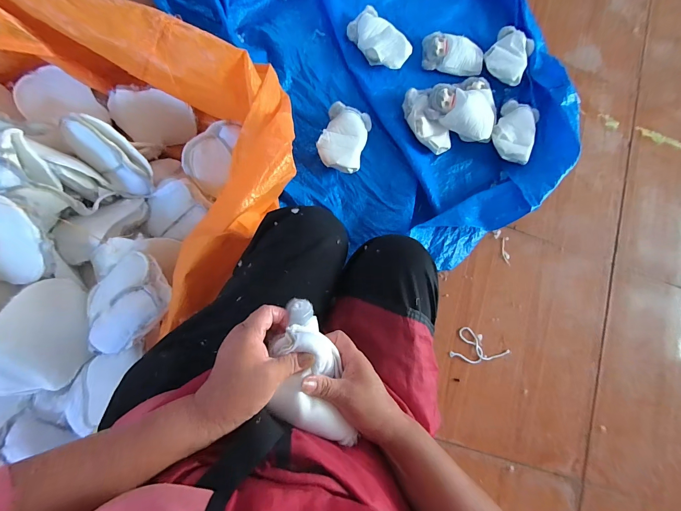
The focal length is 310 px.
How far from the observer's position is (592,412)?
822mm

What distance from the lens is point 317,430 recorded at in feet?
1.09

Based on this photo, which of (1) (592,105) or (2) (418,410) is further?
(1) (592,105)

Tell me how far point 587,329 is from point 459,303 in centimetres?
37.2

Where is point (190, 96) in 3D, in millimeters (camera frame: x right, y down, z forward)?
(-300, -318, 619)

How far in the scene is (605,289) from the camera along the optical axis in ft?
2.91

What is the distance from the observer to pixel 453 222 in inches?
29.60

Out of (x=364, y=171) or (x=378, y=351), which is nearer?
(x=378, y=351)

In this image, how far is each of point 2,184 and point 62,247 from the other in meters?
0.14

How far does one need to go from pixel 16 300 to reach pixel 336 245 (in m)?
0.49

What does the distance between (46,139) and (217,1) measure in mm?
543

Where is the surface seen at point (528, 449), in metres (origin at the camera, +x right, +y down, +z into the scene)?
(0.486, 0.502, 0.802)

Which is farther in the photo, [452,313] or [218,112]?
[452,313]

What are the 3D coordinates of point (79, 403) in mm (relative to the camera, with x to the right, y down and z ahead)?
(-405, 230, 481)

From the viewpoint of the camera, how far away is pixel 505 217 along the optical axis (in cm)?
80.0

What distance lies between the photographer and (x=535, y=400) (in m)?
0.82

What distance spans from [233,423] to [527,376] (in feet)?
2.70

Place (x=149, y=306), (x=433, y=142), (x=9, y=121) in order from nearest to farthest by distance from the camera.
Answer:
(x=149, y=306) < (x=9, y=121) < (x=433, y=142)

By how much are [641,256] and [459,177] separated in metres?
0.58

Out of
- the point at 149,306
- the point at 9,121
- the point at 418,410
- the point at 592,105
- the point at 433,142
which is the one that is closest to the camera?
the point at 418,410

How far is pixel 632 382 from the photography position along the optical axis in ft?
2.75

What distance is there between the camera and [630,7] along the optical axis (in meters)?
0.99

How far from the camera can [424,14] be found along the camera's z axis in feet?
3.05
